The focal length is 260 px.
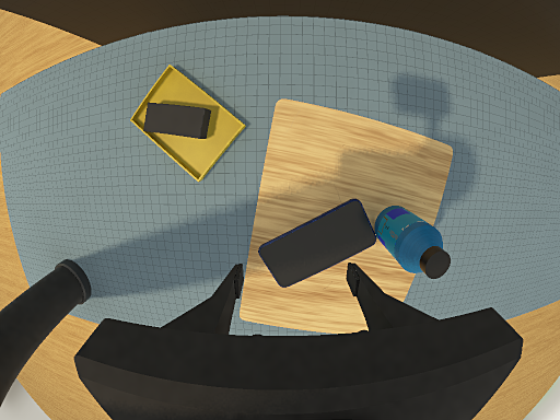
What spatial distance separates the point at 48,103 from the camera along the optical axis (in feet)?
0.94

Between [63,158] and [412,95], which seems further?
[63,158]

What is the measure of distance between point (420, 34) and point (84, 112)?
0.50m

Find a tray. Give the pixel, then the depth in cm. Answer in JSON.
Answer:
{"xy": [186, 148], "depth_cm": 30.4}

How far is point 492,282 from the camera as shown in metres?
0.35

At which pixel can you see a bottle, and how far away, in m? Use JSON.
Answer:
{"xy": [412, 242], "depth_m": 0.233}

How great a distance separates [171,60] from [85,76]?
15.7 centimetres

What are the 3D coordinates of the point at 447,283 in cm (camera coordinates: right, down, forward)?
(27.9, 12.3, 35.1)

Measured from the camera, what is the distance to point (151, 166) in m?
0.31

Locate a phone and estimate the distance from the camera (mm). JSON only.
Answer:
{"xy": [318, 244], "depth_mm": 326}

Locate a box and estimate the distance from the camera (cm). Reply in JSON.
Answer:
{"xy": [177, 120], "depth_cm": 27.1}

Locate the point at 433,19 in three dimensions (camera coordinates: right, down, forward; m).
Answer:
(0.417, -0.517, 0.471)

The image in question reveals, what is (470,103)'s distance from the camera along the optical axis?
27.6 centimetres

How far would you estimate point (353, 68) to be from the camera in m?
0.28

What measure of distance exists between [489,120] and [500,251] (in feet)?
0.75

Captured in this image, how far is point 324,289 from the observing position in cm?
35.3

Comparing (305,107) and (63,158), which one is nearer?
(305,107)

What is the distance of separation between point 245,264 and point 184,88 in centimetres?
24.8

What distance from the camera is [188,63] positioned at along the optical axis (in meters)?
0.28

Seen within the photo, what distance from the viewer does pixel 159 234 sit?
0.34 metres

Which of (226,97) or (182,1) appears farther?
(182,1)
